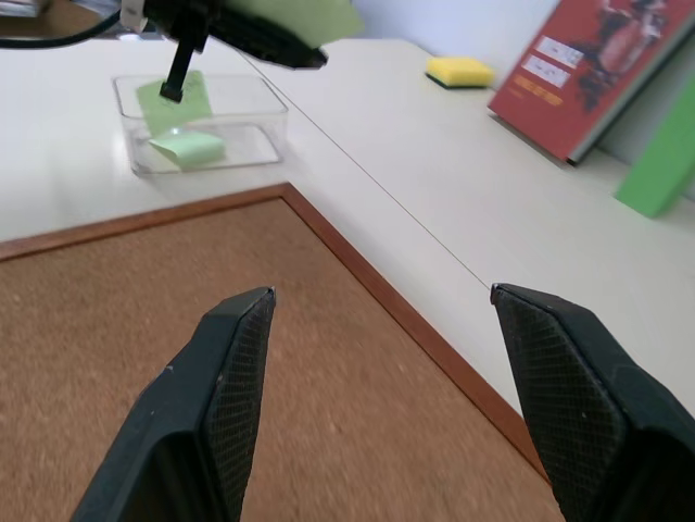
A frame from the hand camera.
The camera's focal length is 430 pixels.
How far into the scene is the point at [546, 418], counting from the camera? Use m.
~0.078 m
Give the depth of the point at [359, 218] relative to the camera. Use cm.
~38.0 cm
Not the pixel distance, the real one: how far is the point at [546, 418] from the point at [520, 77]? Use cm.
~62.2 cm
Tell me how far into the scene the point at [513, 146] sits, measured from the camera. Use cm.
~56.5 cm
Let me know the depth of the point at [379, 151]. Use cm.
~48.5 cm
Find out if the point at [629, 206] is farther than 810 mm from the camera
no
